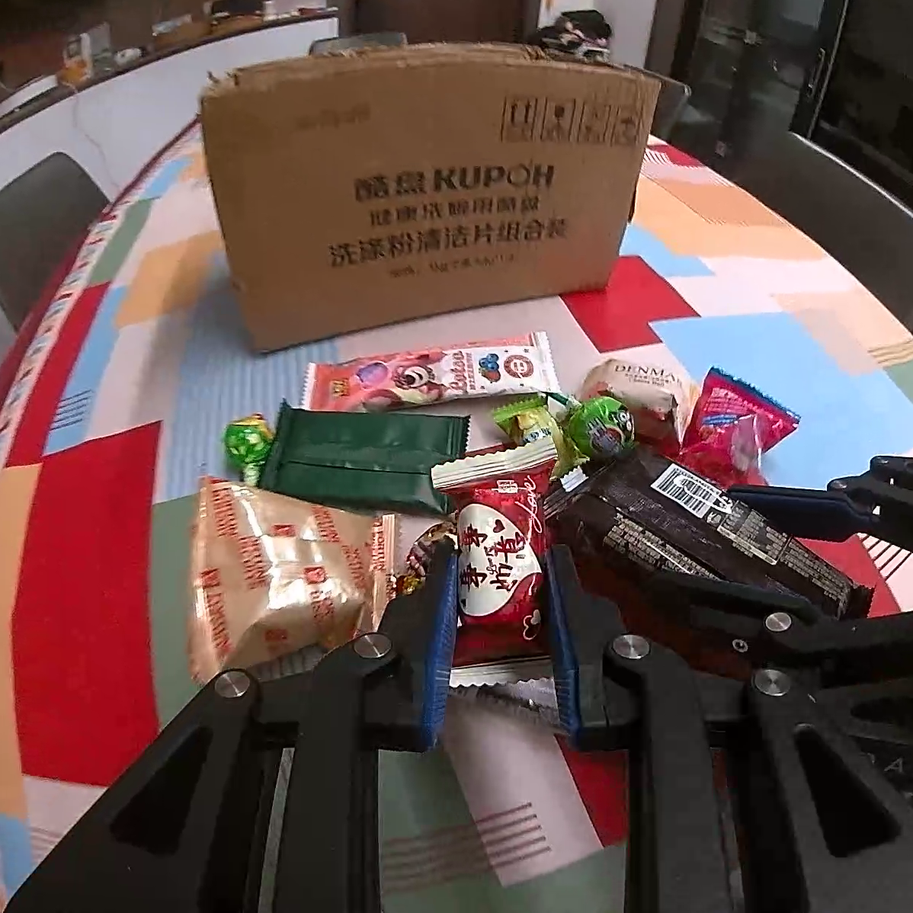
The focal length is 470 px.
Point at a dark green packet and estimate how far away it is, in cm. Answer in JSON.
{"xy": [343, 460], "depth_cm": 19.4}
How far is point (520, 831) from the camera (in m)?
0.117
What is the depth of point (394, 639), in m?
0.083
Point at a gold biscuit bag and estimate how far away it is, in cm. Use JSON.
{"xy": [283, 574], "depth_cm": 12.8}
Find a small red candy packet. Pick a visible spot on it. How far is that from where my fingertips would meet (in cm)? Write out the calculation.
Where the fingertips would meet: pixel (500, 563), depth ≈ 13.1 cm
Small red candy packet: pixel (499, 491), depth ≈ 12.2 cm
Ahead = object depth - fingertip depth = 12.2 - 13.1 = -0.9 cm
Right of the fingertips ≈ 0.0 cm
Down from the fingertips ≈ -2.2 cm
Distance = √(ahead² + right² + down²) = √((-0.9)² + 0.0² + (-2.2)²) = 2.4 cm
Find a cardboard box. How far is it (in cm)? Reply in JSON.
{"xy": [414, 181], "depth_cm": 19.5}
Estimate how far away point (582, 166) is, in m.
0.218
